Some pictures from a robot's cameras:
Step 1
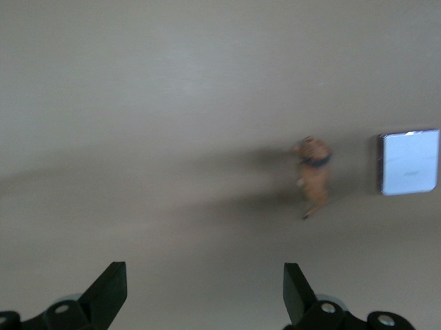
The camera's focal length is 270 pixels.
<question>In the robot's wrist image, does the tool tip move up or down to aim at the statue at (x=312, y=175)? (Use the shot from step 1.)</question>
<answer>up</answer>
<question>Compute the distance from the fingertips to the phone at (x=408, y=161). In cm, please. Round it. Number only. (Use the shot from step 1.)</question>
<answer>35</answer>
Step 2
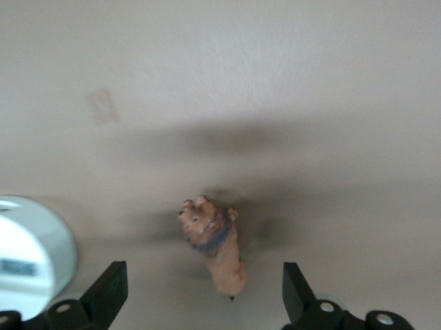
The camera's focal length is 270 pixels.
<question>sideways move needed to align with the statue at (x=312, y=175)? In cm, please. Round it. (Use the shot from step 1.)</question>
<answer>right by 12</answer>
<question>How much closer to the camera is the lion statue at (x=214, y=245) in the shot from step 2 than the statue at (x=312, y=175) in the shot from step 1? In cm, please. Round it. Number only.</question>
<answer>15</answer>
